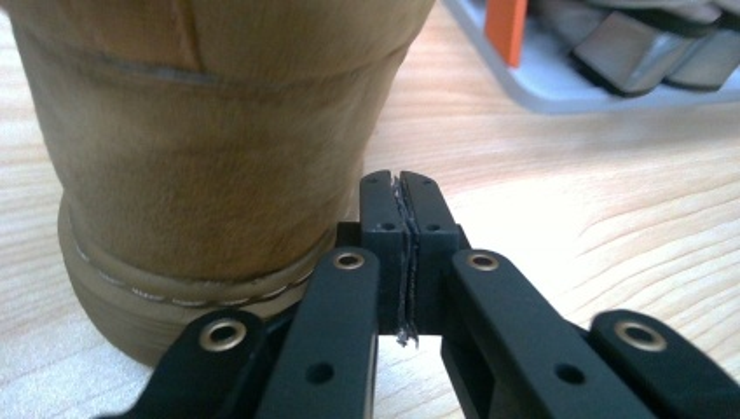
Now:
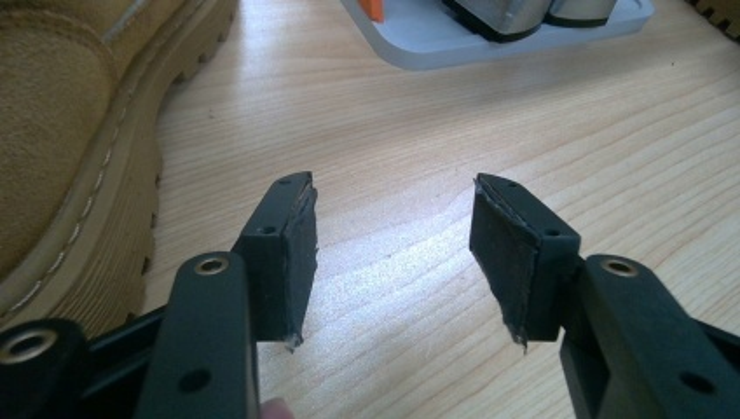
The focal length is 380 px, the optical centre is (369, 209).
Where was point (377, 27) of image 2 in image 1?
[513, 72]
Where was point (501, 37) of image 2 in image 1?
[625, 92]
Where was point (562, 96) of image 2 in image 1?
[676, 153]
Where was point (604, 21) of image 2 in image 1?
[717, 88]
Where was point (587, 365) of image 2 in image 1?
on the gripper
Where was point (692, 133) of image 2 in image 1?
out of view
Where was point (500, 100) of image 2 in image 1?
[618, 149]
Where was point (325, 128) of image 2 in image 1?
[469, 155]
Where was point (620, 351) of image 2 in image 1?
on the gripper
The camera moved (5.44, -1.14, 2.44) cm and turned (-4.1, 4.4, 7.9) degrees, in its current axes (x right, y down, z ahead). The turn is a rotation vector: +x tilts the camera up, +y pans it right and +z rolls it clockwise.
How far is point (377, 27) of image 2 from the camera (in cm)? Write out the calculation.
In image 1: (513, 72)
Lens distortion: small
Without the rotation = (513, 72) rotated by (4.1, -4.4, -7.9) degrees = (462, 27)
Parallax in x = 462 - 377 = 85 px
Pixels from centre = 462 - 369 = 93 px
Depth = (focal length * move right - pixels from centre * move ahead) / parallax = (380 * 5.44 - 93 * 2.44) / 85 = (2067.2 - 226.92) / 85 = 1840.28 / 85 = 21.7 cm
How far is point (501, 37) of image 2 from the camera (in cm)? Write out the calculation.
In image 1: (625, 92)
Lens distortion: small
Without the rotation = (625, 92) rotated by (4.1, -4.4, -7.9) degrees = (571, 36)
Parallax in x = 571 - 501 = 70 px
Pixels from centre = 571 - 369 = 202 px
Depth = (focal length * move right - pixels from centre * move ahead) / parallax = (380 * 5.44 - 202 * 2.44) / 70 = (2067.2 - 492.88) / 70 = 1574.32 / 70 = 22.5 cm
